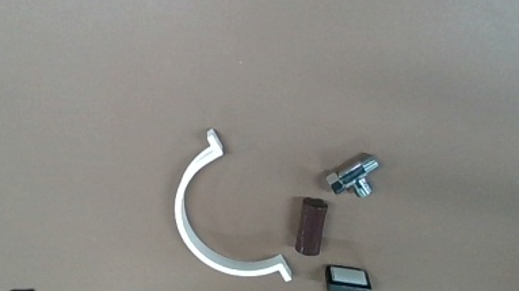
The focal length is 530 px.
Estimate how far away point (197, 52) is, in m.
0.580
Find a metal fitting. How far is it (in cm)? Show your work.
Pixel: (348, 177)
Edges: (334, 192), (375, 168)
Size in pixels = sqrt((375 - 334)**2 + (192 - 168)**2) = 48 px
Actual size ~ 5.3 cm
Depth = focal length * actual size / size in pixels = 530 * 5.3 / 48 = 58.5 cm
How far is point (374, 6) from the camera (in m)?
0.558
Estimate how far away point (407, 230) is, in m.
0.615
